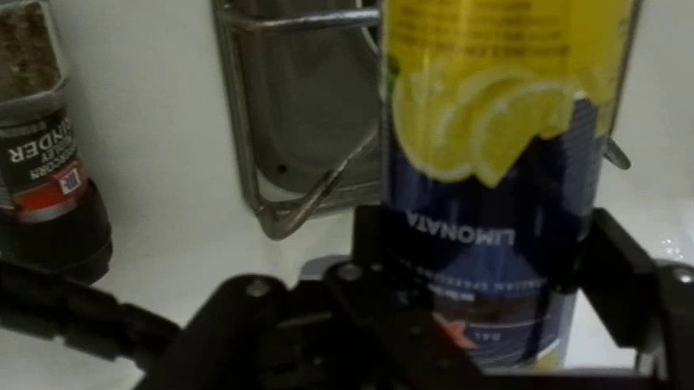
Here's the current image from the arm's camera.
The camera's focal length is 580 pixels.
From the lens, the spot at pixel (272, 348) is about 11.4 cm away.
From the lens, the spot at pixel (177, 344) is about 10.1 cm away.
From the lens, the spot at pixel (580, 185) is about 12.8 cm away.
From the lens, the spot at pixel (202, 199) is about 29.0 cm away.
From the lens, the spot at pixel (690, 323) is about 9.7 cm away.
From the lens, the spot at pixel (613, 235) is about 14.1 cm away.
